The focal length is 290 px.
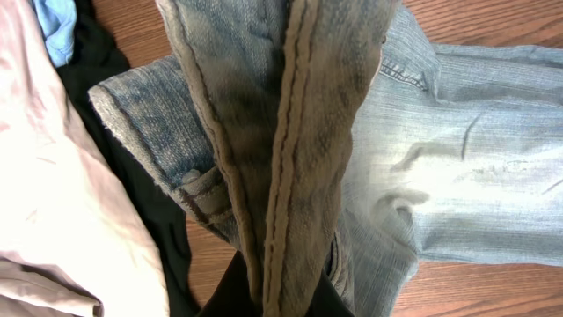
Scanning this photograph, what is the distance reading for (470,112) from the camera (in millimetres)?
279

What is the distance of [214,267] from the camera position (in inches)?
14.20

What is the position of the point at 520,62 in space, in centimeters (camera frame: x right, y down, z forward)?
(22.3, -9.1, 26.5)

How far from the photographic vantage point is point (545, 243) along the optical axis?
294 millimetres

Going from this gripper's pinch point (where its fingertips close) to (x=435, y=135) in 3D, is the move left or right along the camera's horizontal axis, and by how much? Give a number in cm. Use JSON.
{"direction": "right", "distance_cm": 15.4}

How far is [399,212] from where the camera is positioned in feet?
0.979

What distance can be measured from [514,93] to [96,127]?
0.432 m

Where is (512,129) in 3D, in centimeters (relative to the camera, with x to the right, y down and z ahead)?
(22.9, -2.9, 28.2)

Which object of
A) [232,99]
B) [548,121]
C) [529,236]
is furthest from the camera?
[529,236]

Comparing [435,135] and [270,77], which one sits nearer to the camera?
[270,77]

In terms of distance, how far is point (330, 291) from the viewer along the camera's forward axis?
64 mm

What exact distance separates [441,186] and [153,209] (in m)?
0.320

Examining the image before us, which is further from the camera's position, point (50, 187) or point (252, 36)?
point (50, 187)

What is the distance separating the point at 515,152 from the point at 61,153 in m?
0.465

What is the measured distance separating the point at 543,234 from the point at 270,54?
35.8 cm

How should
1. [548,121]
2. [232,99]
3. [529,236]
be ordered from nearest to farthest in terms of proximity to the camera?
1. [232,99]
2. [548,121]
3. [529,236]

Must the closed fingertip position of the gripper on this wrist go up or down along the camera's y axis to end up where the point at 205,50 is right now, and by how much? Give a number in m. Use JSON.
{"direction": "up", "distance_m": 0.069}

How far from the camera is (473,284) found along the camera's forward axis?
1.050 feet

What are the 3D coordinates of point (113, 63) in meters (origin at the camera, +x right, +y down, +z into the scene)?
(-0.185, -0.104, 0.310)

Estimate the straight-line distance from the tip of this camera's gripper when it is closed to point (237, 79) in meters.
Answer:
0.062

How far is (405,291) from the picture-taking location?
331mm

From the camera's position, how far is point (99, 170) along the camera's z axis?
30.3 cm

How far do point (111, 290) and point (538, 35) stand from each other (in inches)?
20.54

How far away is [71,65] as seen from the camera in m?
0.298

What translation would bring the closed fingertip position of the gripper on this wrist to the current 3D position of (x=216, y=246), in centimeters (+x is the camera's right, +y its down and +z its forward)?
(-8.1, 7.5, 25.9)

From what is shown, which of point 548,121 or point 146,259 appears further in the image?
point 146,259

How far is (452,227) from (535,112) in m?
0.140
